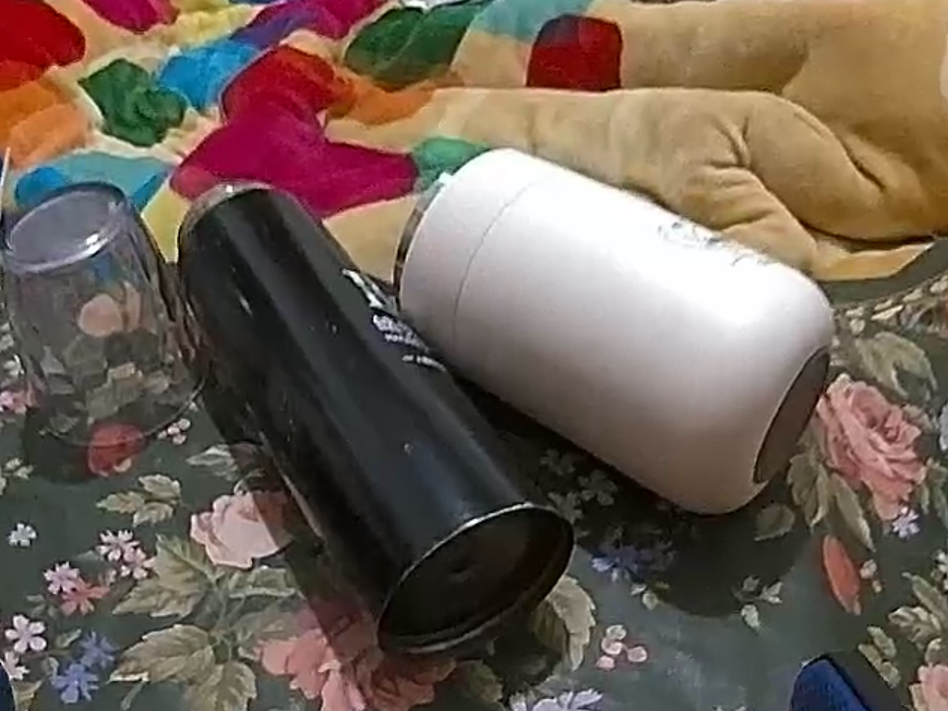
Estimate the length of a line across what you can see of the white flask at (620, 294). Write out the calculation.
True size ≈ 8.0 cm
Edges: (556, 433), (661, 207)
Size in the image = √((661 - 556)² + (433 - 207)²) = 249 px
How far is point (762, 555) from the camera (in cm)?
28.7
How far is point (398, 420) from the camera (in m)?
0.263
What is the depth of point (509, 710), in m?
0.260
